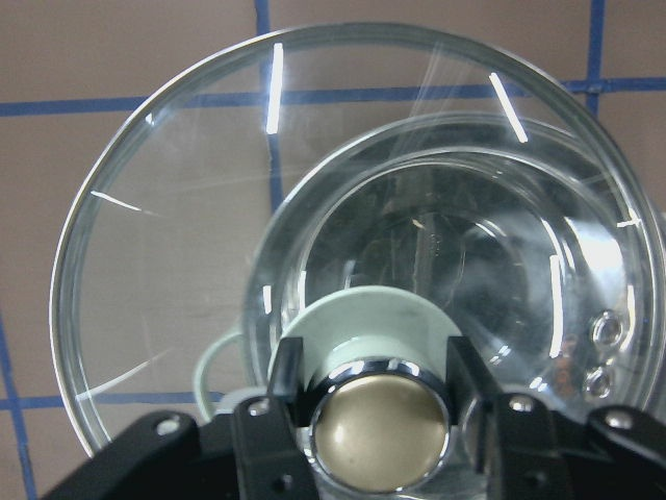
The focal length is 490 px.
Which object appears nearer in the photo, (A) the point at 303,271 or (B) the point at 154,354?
(A) the point at 303,271

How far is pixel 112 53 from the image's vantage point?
1.163 ft

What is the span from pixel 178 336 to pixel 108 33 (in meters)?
0.235

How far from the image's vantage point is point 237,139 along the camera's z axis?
1.209ft

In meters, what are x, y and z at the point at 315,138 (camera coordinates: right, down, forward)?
(-0.019, -0.083, 0.367)

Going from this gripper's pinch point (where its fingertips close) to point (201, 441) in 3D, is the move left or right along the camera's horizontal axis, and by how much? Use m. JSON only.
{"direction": "left", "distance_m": 0.042}

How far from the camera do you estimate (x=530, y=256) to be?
8.93 inches

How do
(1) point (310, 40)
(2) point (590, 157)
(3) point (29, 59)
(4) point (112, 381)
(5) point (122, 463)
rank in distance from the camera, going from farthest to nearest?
(4) point (112, 381), (3) point (29, 59), (1) point (310, 40), (2) point (590, 157), (5) point (122, 463)

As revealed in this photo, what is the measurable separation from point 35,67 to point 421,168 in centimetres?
31.1

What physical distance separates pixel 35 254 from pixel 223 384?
7.13 inches

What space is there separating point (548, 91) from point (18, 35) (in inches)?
14.52

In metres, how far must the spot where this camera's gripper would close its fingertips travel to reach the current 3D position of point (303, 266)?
0.083

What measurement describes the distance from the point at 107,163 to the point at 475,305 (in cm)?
17.6

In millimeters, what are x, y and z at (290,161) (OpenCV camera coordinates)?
(-39, -66, 371)

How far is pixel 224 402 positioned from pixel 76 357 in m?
0.117

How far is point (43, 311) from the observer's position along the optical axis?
0.393 m

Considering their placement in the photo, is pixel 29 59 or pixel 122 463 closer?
pixel 122 463

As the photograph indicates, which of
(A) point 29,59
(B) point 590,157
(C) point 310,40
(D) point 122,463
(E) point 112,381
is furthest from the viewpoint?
(E) point 112,381

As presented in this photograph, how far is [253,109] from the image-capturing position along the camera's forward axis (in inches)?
14.30

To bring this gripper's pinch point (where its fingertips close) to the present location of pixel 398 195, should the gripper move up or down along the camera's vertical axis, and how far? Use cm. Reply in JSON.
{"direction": "up", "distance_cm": 6.3}

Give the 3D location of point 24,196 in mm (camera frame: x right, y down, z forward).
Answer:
(-246, -40, 376)

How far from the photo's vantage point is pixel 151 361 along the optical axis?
401 mm

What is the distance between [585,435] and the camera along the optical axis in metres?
0.106

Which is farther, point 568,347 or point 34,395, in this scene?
point 34,395

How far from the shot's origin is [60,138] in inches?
14.44

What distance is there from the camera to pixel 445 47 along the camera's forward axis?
0.675 ft

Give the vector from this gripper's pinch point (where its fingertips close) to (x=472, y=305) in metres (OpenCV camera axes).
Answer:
(0.053, -0.011, 0.079)
